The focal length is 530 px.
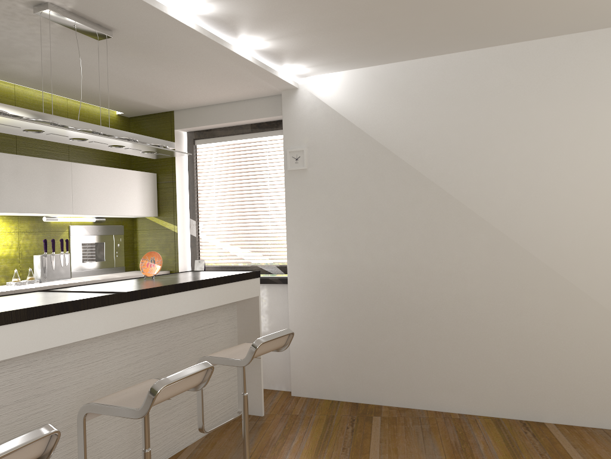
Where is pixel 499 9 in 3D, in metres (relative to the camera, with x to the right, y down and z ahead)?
(1.19, -1.35, 3.26)

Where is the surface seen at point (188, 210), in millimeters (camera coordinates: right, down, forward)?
(-1195, -199, 5421)

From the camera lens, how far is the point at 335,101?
4440 millimetres

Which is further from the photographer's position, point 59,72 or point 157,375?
point 59,72

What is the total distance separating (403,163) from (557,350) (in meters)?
1.78

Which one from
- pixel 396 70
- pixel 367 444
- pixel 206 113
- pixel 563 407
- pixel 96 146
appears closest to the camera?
pixel 96 146

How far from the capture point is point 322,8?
3.16 m

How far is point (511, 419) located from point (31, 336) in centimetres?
328

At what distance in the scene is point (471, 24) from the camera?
3482 millimetres

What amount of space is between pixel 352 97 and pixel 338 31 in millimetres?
884

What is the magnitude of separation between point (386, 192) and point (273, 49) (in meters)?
1.41

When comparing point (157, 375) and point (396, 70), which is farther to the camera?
point (396, 70)

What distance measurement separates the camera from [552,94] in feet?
12.4

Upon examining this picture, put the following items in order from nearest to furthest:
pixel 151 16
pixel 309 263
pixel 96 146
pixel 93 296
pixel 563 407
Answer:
pixel 93 296
pixel 151 16
pixel 96 146
pixel 563 407
pixel 309 263

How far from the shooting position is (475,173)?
3.99 meters

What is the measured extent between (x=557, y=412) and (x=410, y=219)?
1.74m

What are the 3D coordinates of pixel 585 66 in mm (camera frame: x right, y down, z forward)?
(1947, -1137, 3685)

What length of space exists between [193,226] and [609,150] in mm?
3693

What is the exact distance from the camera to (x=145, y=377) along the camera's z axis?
3.23 meters

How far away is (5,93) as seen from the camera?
4.20m

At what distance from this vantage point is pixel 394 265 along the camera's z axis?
4.24 metres

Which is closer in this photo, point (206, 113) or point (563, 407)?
point (563, 407)

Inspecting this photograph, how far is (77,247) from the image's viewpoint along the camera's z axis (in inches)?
189
